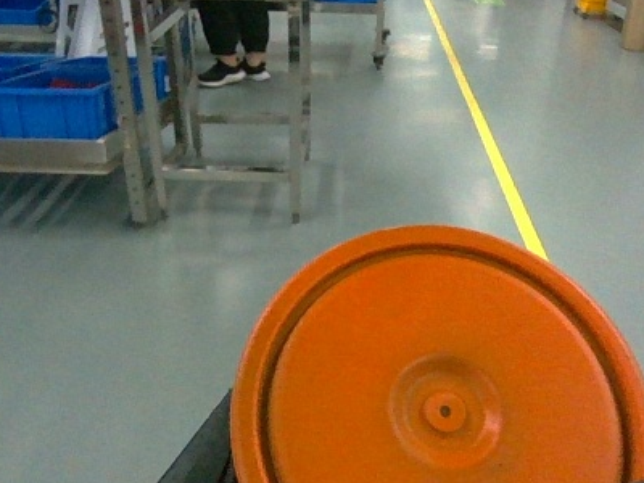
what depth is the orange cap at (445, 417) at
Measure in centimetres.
7.1 cm
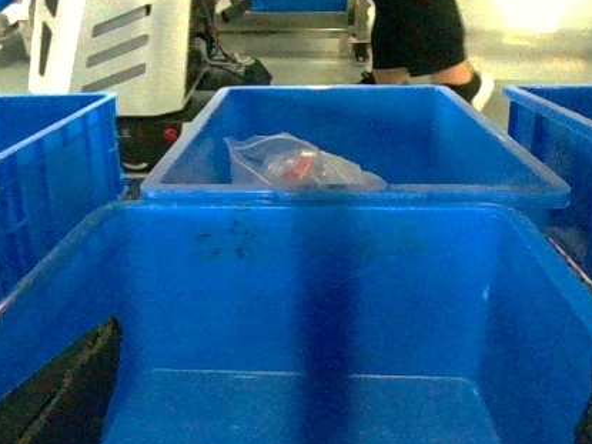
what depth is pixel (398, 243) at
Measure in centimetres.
44.5 cm
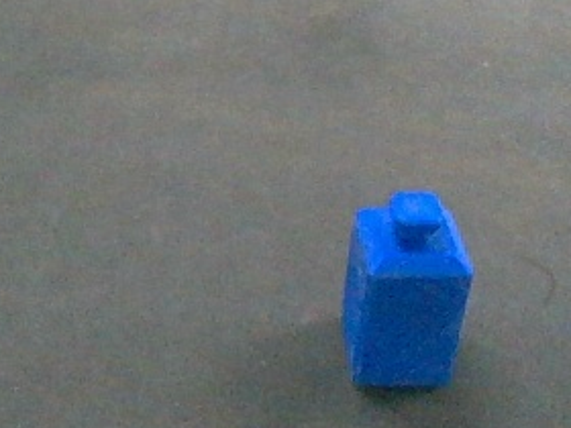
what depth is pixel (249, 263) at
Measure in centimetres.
46.3 cm
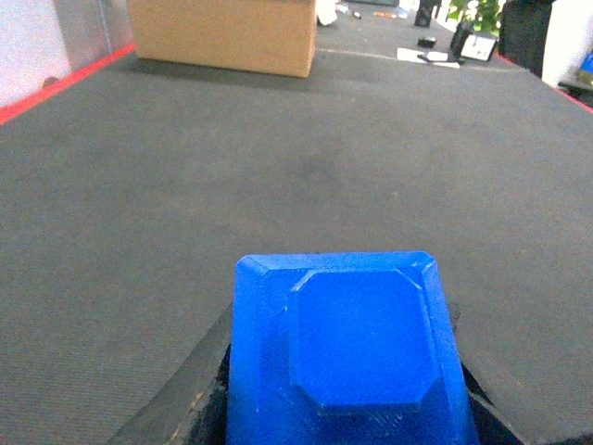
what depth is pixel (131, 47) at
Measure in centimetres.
108.3 cm
